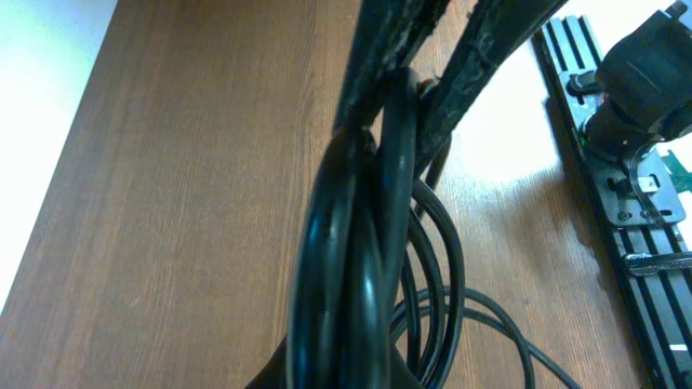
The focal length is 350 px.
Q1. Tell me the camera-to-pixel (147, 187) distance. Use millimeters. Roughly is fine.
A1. 504

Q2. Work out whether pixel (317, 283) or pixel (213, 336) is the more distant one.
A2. pixel (213, 336)

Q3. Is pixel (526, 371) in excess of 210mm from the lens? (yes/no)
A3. Yes

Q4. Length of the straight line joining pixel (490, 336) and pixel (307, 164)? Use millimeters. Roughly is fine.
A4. 295

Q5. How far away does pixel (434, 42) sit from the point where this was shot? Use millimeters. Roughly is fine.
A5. 521

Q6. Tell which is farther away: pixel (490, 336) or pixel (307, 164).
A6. pixel (307, 164)

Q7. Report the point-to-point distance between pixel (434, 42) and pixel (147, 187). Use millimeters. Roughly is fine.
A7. 470

